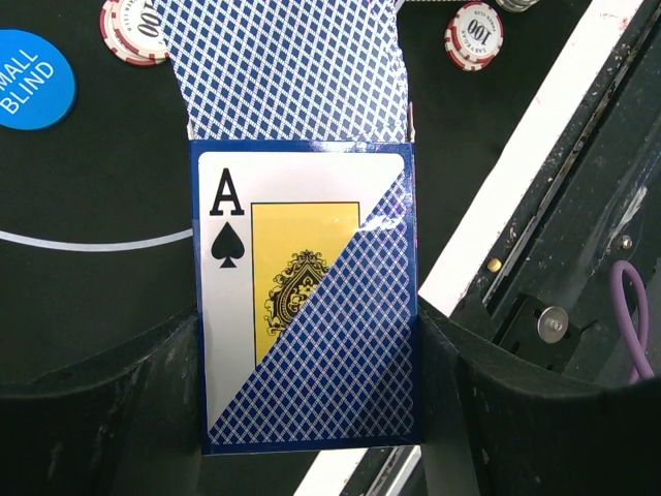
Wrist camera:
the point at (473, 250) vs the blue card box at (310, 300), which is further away point at (473, 250)
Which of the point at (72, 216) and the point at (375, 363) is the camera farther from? point at (72, 216)
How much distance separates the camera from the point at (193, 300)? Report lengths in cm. 25.0
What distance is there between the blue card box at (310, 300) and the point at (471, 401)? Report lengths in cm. 4.9
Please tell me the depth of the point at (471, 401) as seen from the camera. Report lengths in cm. 7.5
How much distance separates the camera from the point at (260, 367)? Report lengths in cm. 10.9
